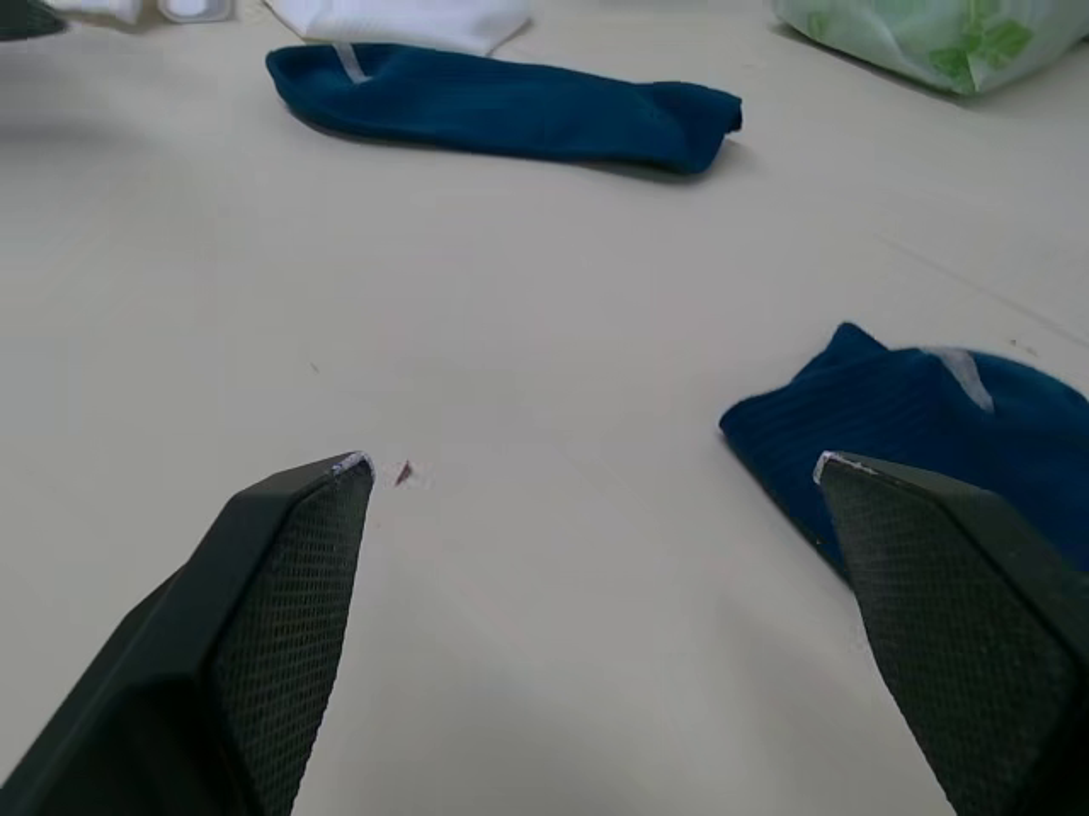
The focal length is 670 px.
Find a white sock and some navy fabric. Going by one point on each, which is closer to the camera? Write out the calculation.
White sock: at (470, 26), depth ~ 35.9 cm
Navy fabric: at (421, 94), depth ~ 30.1 cm
Compare the depths: 30.1 < 35.9
Answer: navy fabric
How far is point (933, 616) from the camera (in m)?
0.07
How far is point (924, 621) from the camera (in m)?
0.08
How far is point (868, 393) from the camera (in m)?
0.20
